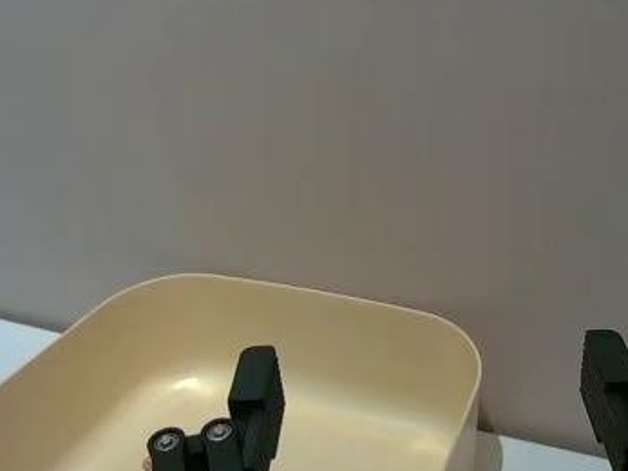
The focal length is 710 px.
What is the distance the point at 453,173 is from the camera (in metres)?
0.37

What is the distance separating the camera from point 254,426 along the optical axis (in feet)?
0.53

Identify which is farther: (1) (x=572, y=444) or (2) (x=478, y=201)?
(1) (x=572, y=444)

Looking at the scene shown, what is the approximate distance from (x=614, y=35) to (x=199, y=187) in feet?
0.86

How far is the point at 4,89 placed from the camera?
0.49 m

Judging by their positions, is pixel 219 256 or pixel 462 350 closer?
pixel 462 350

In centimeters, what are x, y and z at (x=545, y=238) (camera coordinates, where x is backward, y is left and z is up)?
(-36.5, -12.2, -0.2)

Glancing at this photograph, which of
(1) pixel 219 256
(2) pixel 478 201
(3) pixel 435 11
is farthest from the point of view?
(1) pixel 219 256

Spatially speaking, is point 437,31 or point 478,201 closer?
point 437,31

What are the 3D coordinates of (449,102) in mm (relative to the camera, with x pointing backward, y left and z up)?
(-351, -68, 67)

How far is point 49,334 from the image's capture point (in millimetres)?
598

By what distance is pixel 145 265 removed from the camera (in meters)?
0.52

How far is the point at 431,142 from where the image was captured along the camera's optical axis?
0.37 m

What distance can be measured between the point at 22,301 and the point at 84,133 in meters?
0.19

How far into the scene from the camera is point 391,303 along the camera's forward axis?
0.43m

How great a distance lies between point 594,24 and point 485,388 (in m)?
0.23

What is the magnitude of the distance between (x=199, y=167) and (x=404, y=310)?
5.98 inches

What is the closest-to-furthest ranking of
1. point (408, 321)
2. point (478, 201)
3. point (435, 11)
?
point (435, 11)
point (478, 201)
point (408, 321)

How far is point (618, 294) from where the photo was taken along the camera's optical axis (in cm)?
36.1

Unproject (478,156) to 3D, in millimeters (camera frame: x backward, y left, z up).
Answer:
(-359, -85, 41)

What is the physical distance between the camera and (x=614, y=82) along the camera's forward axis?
1.017 ft

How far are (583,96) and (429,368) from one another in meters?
0.19

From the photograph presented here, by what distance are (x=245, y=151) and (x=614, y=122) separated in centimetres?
21.0
